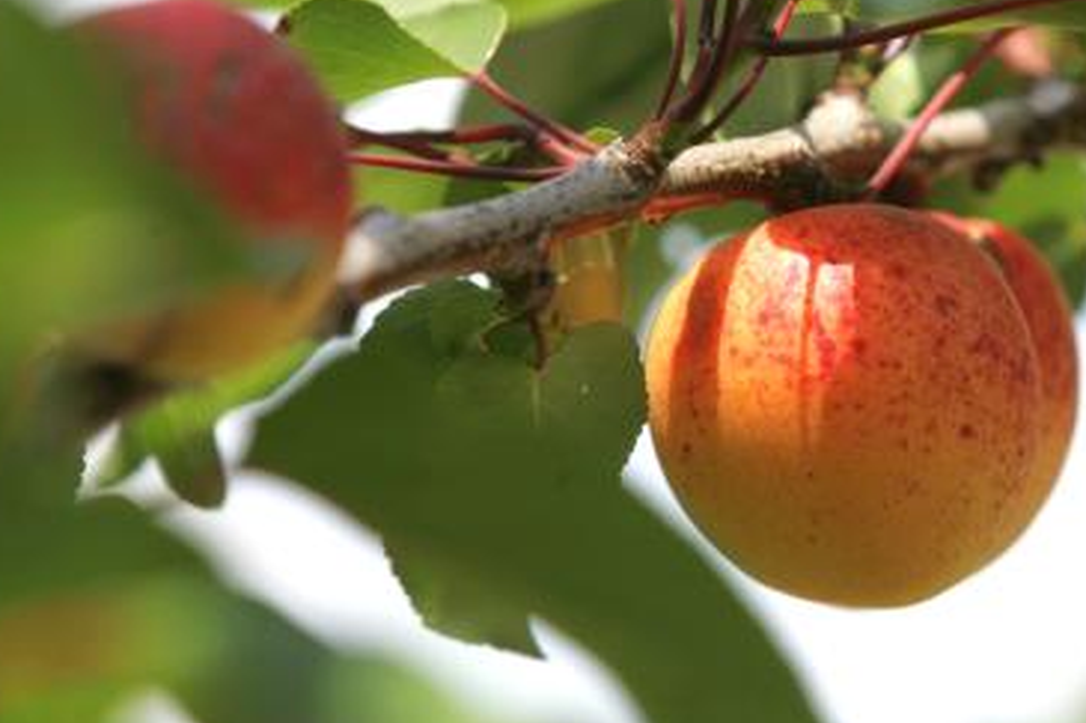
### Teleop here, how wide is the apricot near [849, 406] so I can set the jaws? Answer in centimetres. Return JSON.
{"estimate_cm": 4.6}

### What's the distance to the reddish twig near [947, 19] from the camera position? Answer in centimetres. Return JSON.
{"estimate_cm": 42.7}

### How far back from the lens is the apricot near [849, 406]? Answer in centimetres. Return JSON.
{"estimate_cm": 42.1}

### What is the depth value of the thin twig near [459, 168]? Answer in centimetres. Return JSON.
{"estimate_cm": 42.2}

